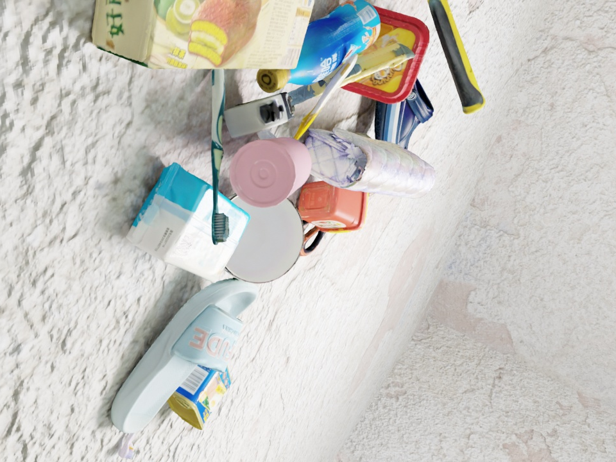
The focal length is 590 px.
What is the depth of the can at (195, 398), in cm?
84.6
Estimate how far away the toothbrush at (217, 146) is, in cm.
57.1
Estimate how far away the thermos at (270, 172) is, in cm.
65.1
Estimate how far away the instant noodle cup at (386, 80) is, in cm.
83.8
